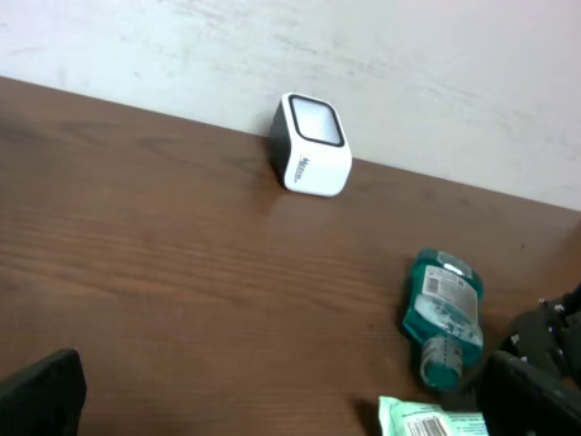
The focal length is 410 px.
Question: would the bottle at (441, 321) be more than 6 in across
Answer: Nope

